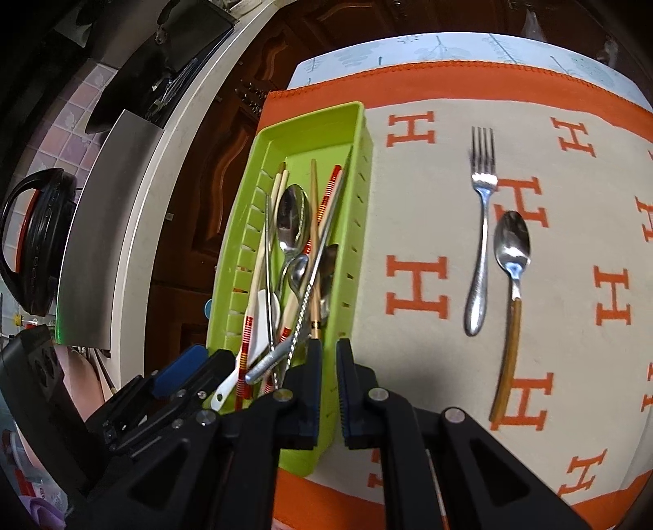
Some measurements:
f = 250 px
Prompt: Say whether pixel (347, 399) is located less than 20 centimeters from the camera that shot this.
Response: yes

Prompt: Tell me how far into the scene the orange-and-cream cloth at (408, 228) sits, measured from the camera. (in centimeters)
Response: 18.3 centimeters

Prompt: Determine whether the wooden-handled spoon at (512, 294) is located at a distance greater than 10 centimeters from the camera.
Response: yes

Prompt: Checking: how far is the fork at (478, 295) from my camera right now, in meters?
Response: 0.150 meters

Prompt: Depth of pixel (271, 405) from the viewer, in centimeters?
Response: 7.3 centimeters

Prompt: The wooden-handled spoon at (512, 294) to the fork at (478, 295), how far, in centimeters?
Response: 2.6 centimeters

